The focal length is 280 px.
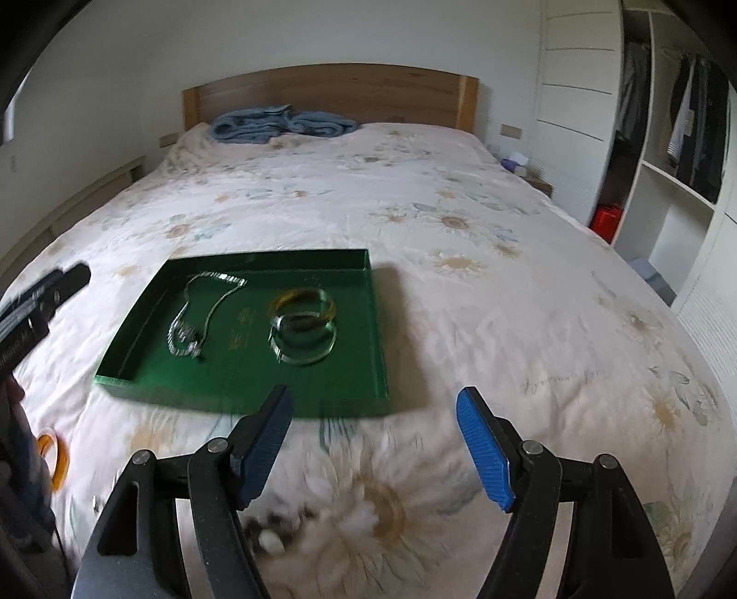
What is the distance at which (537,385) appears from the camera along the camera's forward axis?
24.5 cm

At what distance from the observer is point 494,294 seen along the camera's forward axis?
1.147 feet

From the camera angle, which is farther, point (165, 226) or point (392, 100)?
point (392, 100)

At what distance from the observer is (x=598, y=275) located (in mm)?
421

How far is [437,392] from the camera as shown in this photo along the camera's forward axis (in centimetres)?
24.3

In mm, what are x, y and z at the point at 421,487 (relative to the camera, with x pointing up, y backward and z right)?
(-127, -179, 34)

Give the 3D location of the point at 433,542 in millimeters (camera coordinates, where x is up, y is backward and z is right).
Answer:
(-158, -147, 41)

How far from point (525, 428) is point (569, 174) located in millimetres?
1744

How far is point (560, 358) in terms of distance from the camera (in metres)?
0.271

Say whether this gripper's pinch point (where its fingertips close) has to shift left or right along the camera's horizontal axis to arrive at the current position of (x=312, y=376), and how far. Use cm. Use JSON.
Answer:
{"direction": "left", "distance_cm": 5.8}

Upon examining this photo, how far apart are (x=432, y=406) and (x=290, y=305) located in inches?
7.56

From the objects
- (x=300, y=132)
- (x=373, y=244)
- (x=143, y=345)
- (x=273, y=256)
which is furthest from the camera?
(x=300, y=132)

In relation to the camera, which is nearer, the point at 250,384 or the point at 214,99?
the point at 250,384

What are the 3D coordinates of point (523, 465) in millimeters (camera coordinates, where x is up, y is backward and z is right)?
(-45, -67, 44)

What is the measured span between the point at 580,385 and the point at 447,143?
4.196ft

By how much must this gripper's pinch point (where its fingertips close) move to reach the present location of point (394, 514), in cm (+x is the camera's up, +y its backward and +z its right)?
(-10.4, -3.4, 1.2)

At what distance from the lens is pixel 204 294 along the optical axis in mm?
325

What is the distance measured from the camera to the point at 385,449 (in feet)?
0.668

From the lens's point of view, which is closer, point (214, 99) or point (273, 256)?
point (273, 256)

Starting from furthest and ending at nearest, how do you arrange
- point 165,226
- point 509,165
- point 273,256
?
point 509,165 > point 165,226 > point 273,256

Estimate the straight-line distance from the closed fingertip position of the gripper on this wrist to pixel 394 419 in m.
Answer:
0.108

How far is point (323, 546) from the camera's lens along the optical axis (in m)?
0.143

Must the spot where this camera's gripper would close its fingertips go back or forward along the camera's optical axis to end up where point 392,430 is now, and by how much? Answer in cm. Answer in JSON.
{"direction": "forward", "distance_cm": 8.7}

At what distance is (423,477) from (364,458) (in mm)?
47

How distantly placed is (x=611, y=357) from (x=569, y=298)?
11.7 centimetres

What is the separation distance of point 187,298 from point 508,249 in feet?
1.671

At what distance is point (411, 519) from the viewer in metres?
0.160
